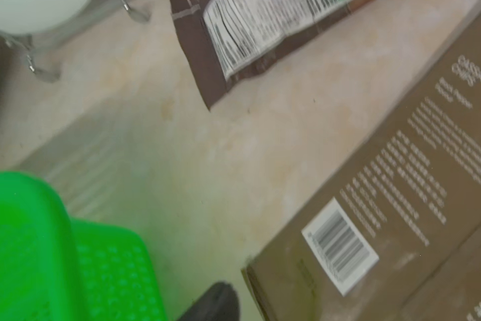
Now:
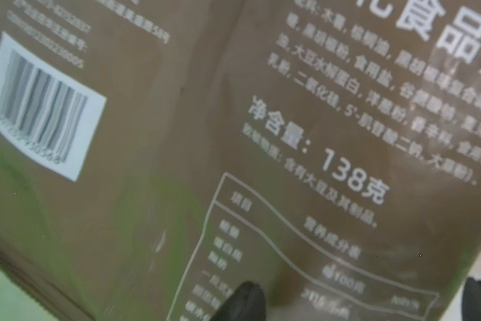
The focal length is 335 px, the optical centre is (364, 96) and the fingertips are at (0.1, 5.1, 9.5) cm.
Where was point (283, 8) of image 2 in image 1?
out of view
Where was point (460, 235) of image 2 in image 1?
out of view
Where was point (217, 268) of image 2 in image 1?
out of view
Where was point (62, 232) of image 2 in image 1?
out of view
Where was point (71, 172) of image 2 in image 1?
[343, 290]
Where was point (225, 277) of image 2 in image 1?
out of view
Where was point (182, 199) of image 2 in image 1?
out of view
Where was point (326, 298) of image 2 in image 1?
out of view
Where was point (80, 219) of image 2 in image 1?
out of view
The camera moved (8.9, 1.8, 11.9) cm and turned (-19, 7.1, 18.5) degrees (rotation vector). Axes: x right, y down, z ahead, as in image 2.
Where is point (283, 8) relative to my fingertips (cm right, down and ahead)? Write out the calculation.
Same point in image 1: out of view, so can't triangulate
Depth ~ 8.7 cm
Right of the camera ~ -2.1 cm
Down from the camera ~ -2.1 cm
From the fingertips = (right, down, depth) - fingertips = (-2.1, -2.1, 8.7) - (0.1, 5.1, 9.5) = (-2.2, -7.2, -0.8) cm
Between the fingers? no
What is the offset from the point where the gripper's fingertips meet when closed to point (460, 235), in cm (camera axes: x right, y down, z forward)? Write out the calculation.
Same point in image 1: out of view, so can't triangulate
Depth ~ 8.8 cm
Right of the camera ~ 2.5 cm
Down from the camera ~ 3.4 cm
From the fingertips = (right, down, depth) - fingertips = (2.5, 3.4, 8.8) - (0.1, 5.1, 9.5) = (2.4, -1.7, -0.7) cm
Between the fingers? no
